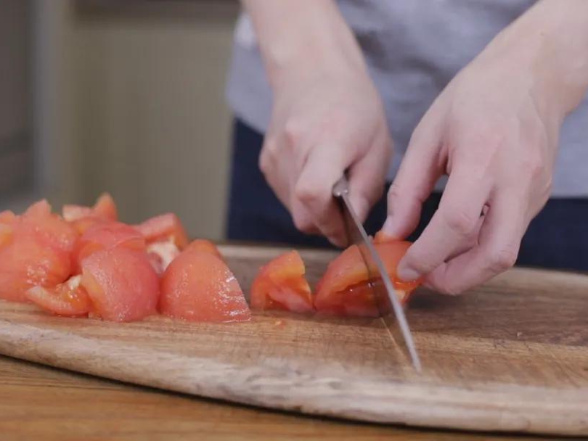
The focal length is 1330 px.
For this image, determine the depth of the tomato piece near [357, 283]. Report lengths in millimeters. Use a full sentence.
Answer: The range from the camera to the tomato piece near [357, 283] is 809 millimeters.
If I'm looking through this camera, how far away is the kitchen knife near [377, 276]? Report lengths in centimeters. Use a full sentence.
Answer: In this image, the depth of the kitchen knife near [377, 276] is roughly 78.5 centimeters.
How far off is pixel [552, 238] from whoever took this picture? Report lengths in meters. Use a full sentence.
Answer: Pixel [552, 238] has a depth from the camera of 0.991 meters.
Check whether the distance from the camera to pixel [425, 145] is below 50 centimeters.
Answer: No.
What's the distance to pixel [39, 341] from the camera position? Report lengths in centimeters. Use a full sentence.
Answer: In this image, the depth of pixel [39, 341] is roughly 73.8 centimeters.
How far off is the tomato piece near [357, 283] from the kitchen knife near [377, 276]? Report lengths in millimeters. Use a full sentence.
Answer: Measured point to point, the kitchen knife near [377, 276] and the tomato piece near [357, 283] are 27 millimeters apart.
